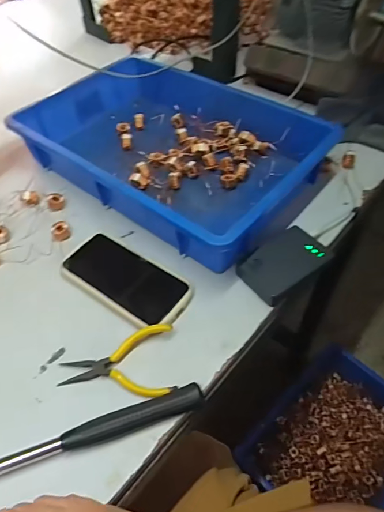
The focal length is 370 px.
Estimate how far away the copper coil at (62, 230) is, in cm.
51.7
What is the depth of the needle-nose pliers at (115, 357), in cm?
39.0
